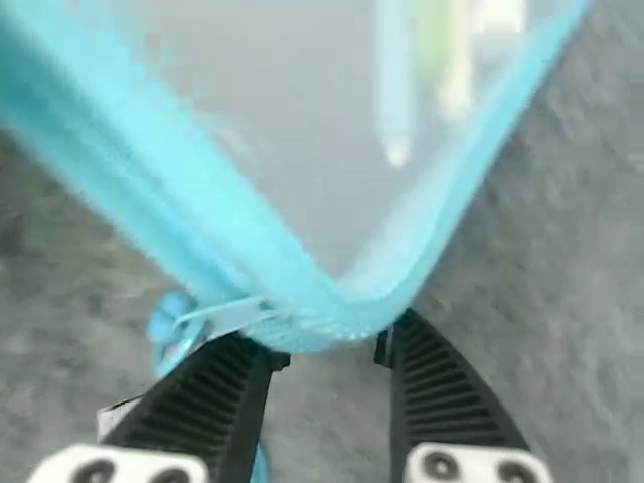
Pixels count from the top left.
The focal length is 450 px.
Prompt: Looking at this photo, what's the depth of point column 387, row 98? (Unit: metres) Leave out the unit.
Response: 0.169

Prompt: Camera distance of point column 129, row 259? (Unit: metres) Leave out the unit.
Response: 0.164

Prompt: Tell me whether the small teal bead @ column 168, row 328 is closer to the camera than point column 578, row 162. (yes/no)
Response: Yes.

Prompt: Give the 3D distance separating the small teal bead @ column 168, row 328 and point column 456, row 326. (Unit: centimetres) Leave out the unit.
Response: 11.4

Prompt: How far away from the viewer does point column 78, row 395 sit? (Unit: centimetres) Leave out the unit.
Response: 16.1

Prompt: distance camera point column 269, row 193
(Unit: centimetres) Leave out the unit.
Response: 15.7

